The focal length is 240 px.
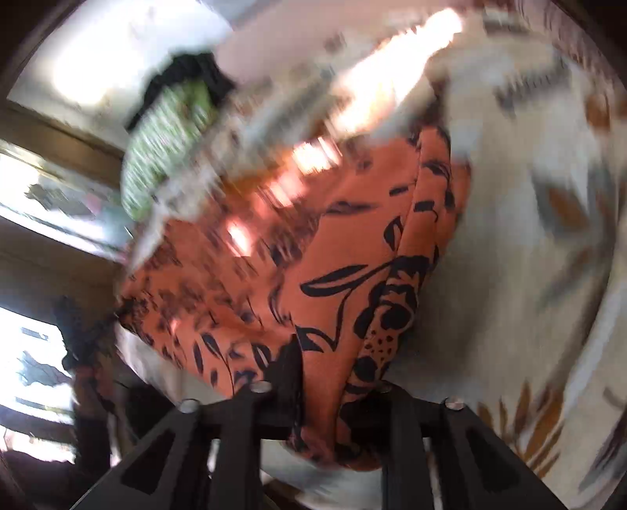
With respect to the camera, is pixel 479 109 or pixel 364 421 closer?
pixel 364 421

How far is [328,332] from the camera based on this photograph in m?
0.094

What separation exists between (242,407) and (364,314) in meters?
0.056

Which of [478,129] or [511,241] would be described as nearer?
[511,241]

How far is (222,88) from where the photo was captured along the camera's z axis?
0.434 metres

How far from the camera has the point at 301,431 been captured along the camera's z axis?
3.38 inches

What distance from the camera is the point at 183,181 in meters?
0.496

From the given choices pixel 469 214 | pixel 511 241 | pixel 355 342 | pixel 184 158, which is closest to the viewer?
pixel 355 342

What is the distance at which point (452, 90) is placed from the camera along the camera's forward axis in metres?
0.166

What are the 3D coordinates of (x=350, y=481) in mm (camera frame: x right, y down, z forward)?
(24, 155, 133)

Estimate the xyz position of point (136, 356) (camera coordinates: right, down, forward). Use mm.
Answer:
(-425, 185, 421)

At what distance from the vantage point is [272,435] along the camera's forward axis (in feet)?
0.227

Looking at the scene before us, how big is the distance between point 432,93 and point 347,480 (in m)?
0.364

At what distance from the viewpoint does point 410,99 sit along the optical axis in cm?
19.4

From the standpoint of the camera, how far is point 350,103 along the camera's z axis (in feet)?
0.826

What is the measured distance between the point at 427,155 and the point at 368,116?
170 mm

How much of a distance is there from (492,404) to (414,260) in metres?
0.106

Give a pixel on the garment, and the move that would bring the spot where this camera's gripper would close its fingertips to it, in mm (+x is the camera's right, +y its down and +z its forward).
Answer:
(313, 255), offset (-4, -46, -14)
